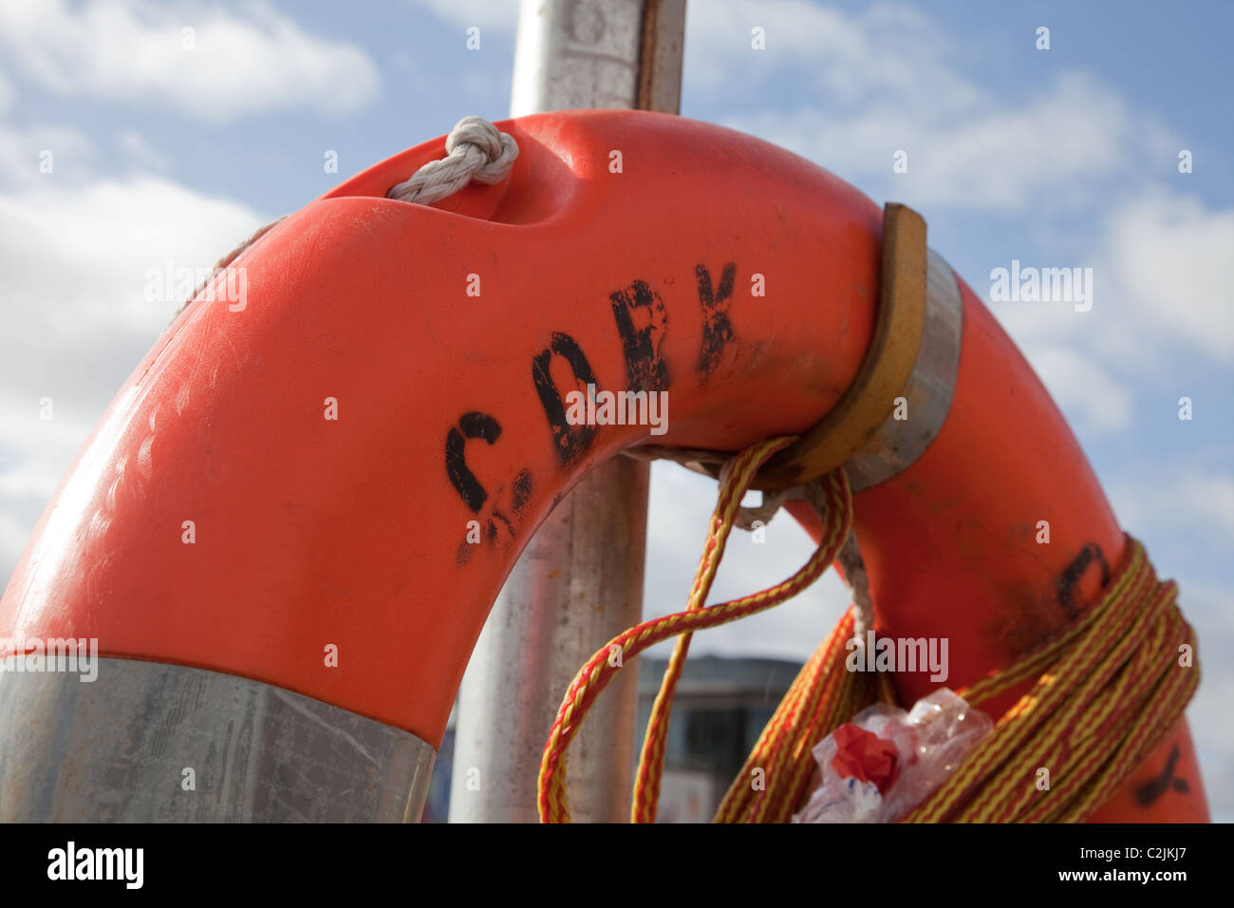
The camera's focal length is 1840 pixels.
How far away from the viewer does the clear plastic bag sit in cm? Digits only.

84.8

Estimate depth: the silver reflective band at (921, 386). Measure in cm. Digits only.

83.9

